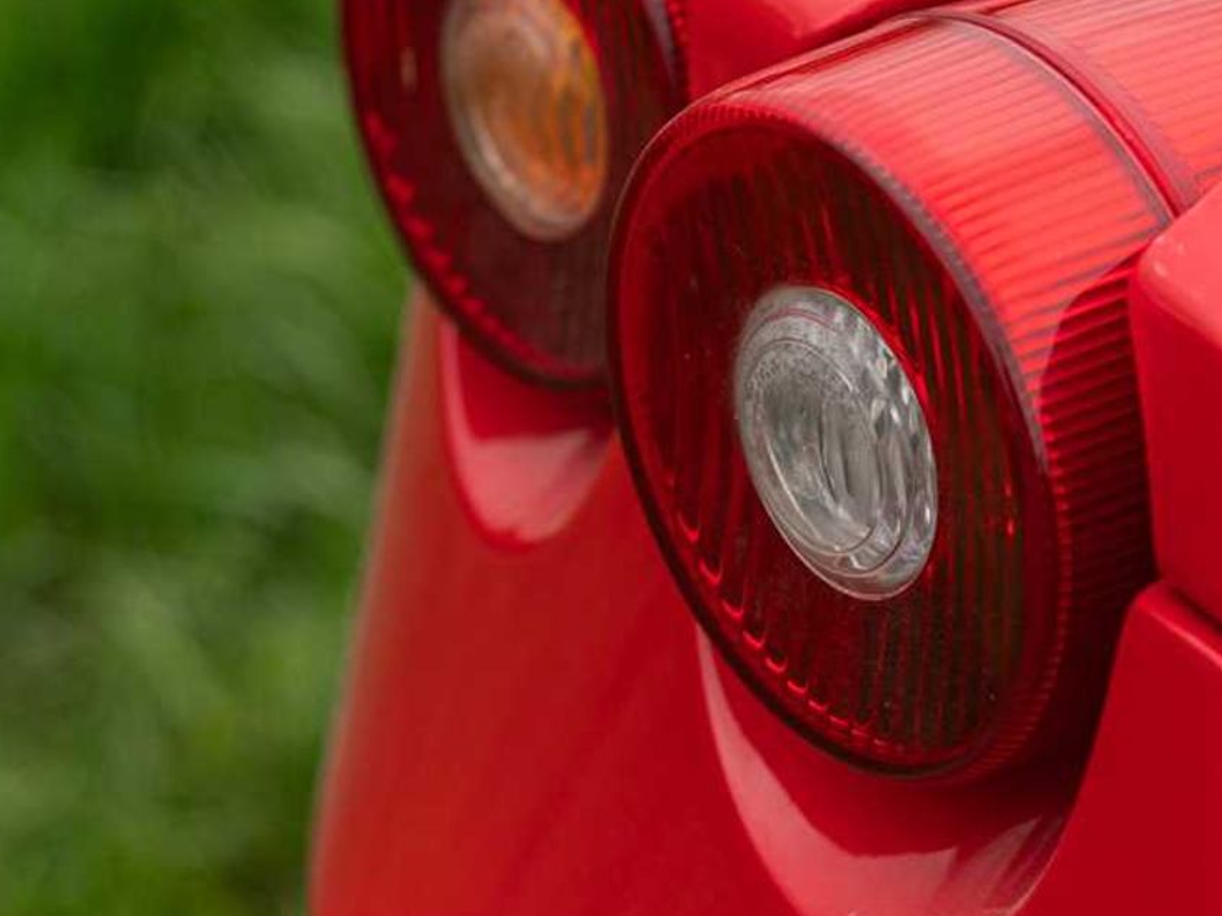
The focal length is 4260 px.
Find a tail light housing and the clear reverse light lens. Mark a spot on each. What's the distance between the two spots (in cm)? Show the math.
Tail light housing: pixel (937, 338), depth: about 79.6 cm
Clear reverse light lens: pixel (836, 441), depth: about 83.2 cm
Offset in the image plane: about 2.8 cm
Depth offset = 83.2 - 79.6 = 3.6 cm
Distance = sqrt(offset in the image plane^2 + depth offset^2) = sqrt(2.8^2 + 3.6^2) = 4.6 cm
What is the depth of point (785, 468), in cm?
84.3
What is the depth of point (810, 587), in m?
0.85
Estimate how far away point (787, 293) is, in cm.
82.9
